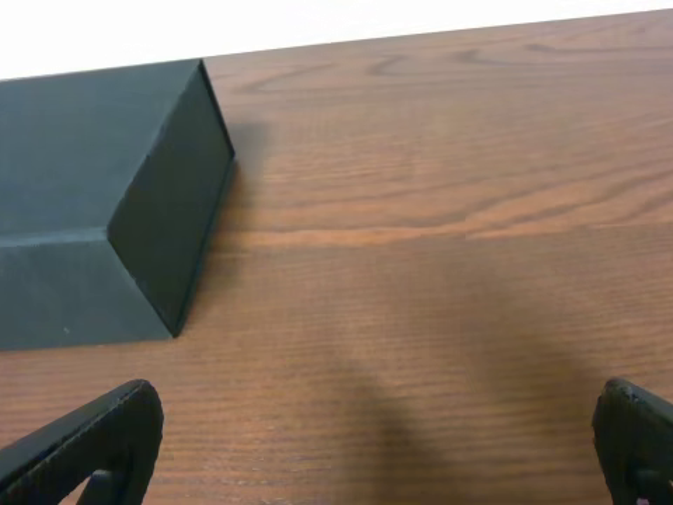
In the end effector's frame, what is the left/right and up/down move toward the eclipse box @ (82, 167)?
Go 0.152 m left and 0.013 m up.
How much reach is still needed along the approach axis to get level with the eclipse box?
I'd say 0.159 m.
